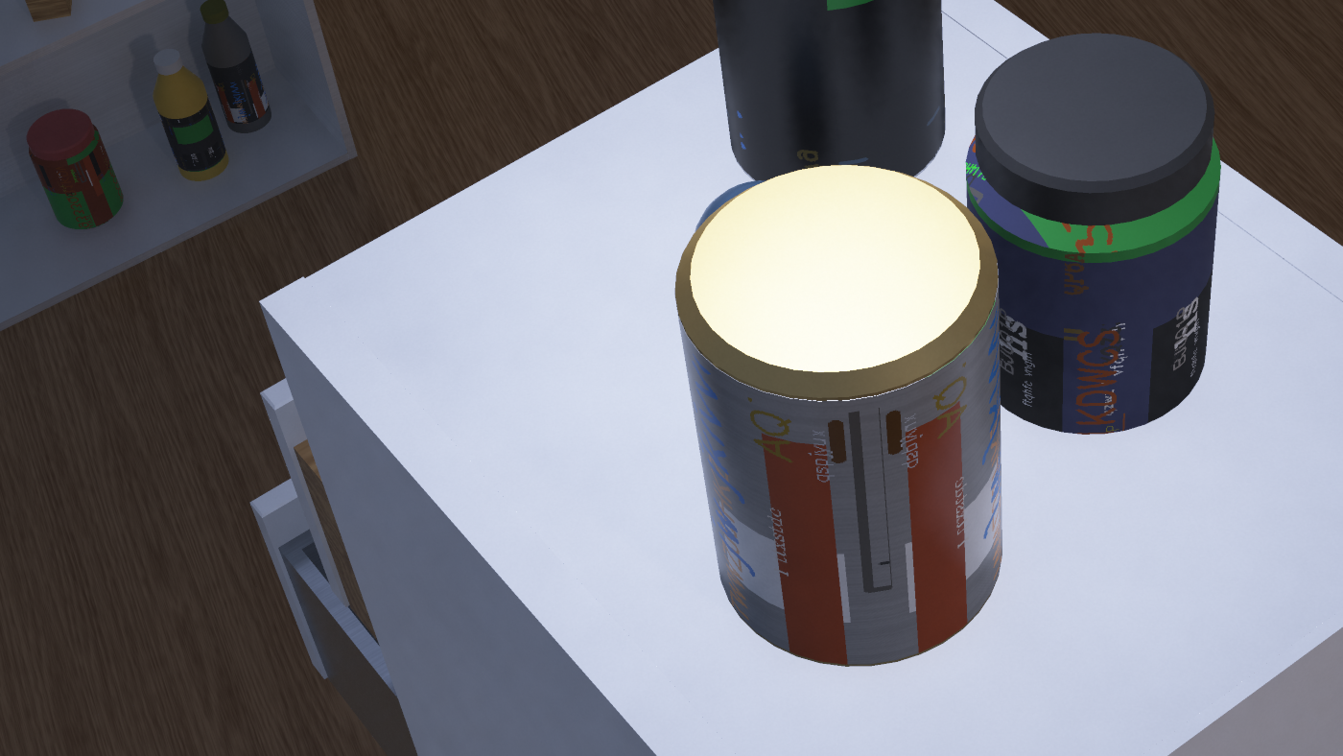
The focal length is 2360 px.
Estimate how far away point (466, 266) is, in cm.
70.8
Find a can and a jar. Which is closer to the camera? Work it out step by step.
Can: pixel (847, 410), depth ~ 51.8 cm
Jar: pixel (1097, 227), depth ~ 57.9 cm
Comparison: 51.8 < 57.9
Closer: can
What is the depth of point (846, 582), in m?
0.56
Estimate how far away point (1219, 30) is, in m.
2.73
